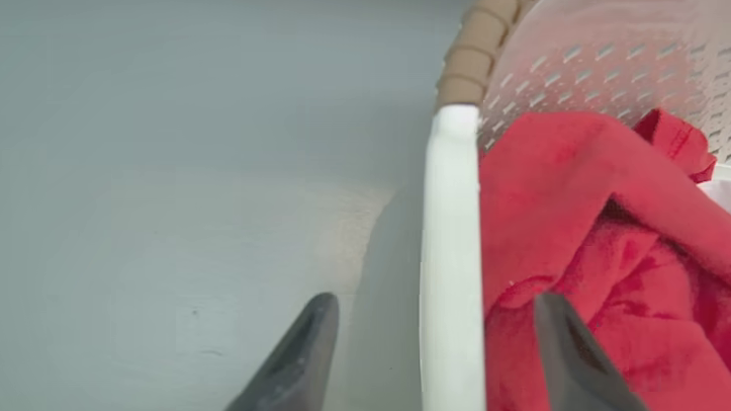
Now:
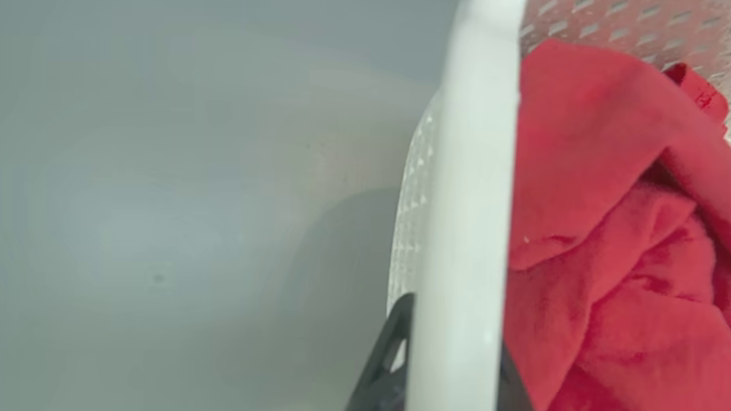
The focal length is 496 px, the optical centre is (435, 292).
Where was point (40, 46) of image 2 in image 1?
[80, 296]
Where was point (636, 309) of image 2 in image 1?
moved
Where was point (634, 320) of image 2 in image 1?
moved
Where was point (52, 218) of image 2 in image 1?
out of view
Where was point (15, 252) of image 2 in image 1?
out of view
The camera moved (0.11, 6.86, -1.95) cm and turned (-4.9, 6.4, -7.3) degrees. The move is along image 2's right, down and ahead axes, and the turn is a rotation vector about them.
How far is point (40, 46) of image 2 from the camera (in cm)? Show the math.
Same point in image 1: (80, 296)
Lens distortion: too large to triangulate
Estimated depth ≈ 19.8 cm
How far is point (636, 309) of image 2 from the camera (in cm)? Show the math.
Same point in image 1: it moved, so can't triangulate
Estimated depth ≈ 13.3 cm
